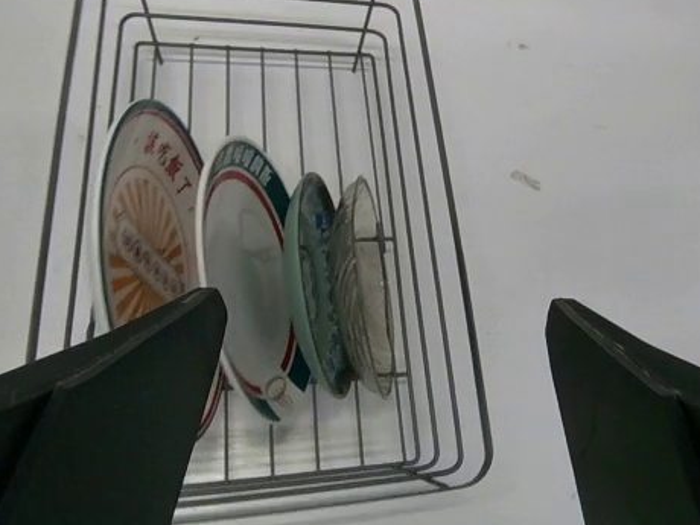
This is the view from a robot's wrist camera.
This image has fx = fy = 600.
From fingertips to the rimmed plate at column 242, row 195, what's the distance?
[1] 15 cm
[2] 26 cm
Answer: [2] 26 cm
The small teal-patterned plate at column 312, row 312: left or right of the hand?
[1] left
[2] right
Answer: [1] left
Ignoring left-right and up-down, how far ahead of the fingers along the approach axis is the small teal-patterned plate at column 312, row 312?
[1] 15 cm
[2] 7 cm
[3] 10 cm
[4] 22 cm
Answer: [3] 10 cm
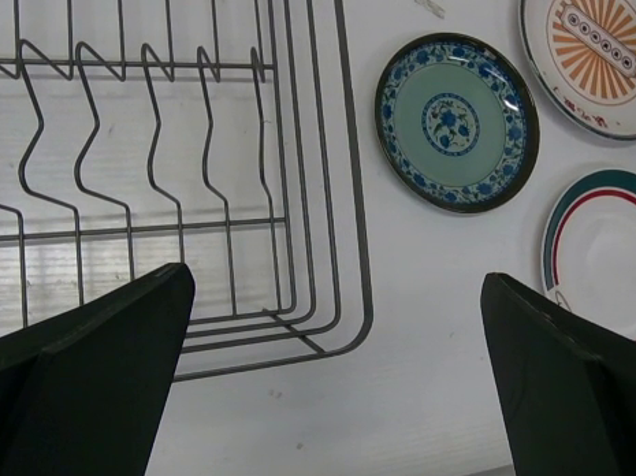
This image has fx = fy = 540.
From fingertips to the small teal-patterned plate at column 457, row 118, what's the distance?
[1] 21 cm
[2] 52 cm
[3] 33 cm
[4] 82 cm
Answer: [3] 33 cm
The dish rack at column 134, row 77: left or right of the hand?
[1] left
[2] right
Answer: [1] left
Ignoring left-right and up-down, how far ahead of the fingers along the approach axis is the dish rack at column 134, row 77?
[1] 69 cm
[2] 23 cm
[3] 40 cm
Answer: [2] 23 cm
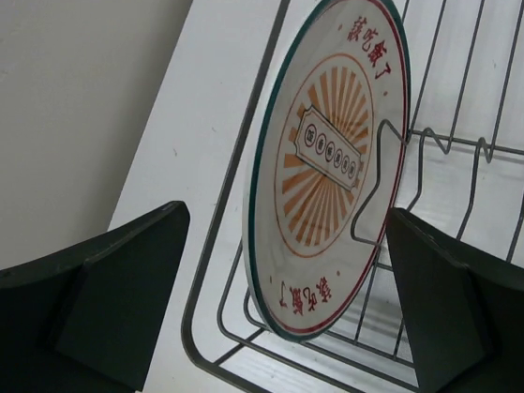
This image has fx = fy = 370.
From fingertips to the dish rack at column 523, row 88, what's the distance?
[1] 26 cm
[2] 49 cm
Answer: [1] 26 cm
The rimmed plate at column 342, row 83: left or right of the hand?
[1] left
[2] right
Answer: [2] right
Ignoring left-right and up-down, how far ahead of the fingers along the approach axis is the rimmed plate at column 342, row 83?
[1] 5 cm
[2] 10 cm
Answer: [2] 10 cm
